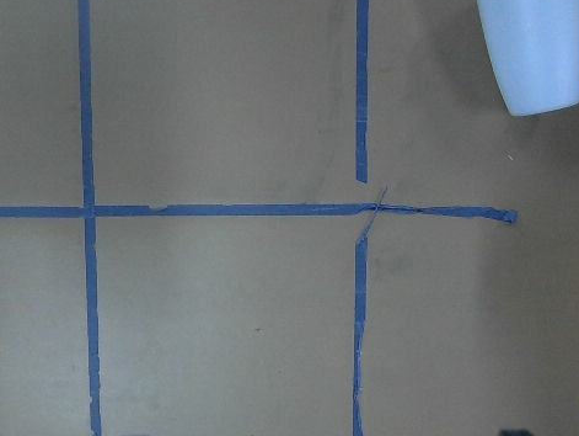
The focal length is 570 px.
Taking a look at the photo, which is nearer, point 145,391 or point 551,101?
point 551,101

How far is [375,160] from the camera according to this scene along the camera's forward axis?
19.81 inches

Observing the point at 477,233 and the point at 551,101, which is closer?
the point at 551,101

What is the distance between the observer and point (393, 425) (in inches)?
20.40

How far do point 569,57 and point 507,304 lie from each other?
211 mm

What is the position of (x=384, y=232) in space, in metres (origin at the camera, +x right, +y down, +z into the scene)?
(0.084, 0.013, 0.507)

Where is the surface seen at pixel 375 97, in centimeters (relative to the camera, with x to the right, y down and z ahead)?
(7.4, -10.3, 50.0)

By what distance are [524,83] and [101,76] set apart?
349 millimetres

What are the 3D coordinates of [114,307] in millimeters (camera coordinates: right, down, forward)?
(-159, 81, 514)

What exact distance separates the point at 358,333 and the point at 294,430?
0.11 metres

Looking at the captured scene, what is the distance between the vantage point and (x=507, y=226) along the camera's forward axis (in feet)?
1.66

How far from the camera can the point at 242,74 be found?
49.9cm

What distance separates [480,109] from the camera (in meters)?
0.50

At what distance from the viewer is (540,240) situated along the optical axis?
50.6 centimetres

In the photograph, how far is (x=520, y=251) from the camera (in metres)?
0.51

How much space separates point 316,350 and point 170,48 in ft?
0.97

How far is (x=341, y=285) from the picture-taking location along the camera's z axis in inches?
20.09

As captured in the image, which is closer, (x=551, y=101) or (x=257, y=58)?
(x=551, y=101)

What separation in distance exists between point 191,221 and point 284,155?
3.98 inches

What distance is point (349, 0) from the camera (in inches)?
19.48

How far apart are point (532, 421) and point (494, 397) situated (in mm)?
42
